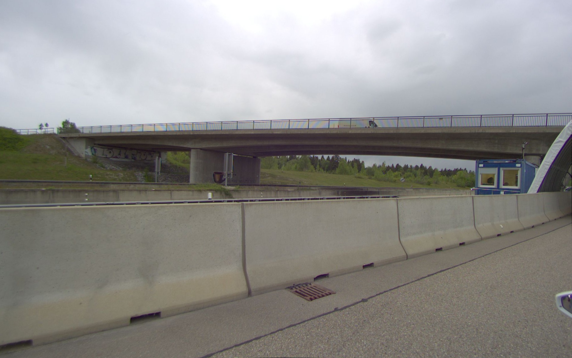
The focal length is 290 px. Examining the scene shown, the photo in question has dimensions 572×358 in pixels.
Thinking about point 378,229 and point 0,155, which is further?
point 0,155

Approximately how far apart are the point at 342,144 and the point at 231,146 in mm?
15967

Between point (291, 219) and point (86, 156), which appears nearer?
point (291, 219)

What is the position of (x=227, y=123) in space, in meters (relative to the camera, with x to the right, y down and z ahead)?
(-8.11, -7.38, 39.44)

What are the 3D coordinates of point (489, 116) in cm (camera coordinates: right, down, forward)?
(1926, -592, 2806)

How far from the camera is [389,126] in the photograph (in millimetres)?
31495

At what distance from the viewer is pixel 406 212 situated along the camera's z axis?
6.16 m

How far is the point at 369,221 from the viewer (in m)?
5.43

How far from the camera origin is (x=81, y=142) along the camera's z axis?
5320cm

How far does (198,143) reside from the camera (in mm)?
43862

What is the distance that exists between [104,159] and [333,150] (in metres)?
42.6

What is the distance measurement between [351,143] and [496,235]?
26.9 meters

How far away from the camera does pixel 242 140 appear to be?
40821 mm

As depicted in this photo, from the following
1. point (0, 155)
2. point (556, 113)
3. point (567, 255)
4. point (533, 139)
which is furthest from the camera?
point (0, 155)

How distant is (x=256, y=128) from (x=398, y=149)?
1849cm

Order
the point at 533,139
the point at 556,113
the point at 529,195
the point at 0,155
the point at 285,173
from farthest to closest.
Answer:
the point at 285,173
the point at 0,155
the point at 533,139
the point at 556,113
the point at 529,195

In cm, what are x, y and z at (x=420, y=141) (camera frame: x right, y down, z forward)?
(1442, -420, 3203)

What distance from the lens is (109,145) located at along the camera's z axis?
55707mm

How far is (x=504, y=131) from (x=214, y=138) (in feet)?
114

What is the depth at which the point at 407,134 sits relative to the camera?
103 feet

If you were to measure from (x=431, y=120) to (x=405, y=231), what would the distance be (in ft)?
90.7

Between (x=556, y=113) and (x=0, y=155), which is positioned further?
(x=0, y=155)

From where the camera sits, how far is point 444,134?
30.2m
